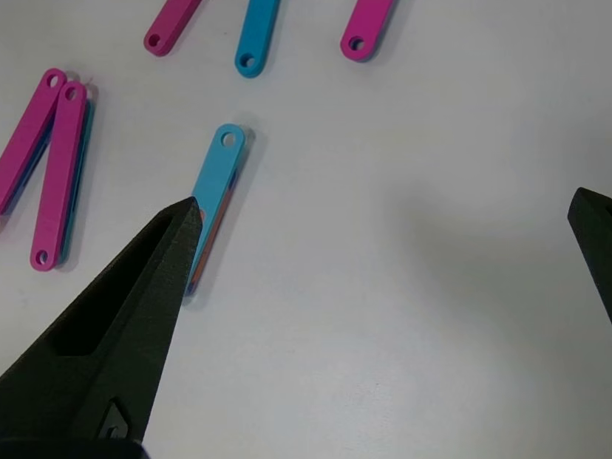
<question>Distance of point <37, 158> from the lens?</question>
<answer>I'd say 0.353 metres.</answer>
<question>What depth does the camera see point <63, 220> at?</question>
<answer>Somewhere near 0.330 metres.</answer>
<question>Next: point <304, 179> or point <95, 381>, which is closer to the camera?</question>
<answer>Pretty sure it's point <95, 381>.</answer>
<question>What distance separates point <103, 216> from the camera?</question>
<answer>Roughly 0.332 metres.</answer>
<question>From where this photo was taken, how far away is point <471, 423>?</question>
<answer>Its depth is about 0.241 metres.</answer>
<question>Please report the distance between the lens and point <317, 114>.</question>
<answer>It's roughly 0.295 metres from the lens.</answer>
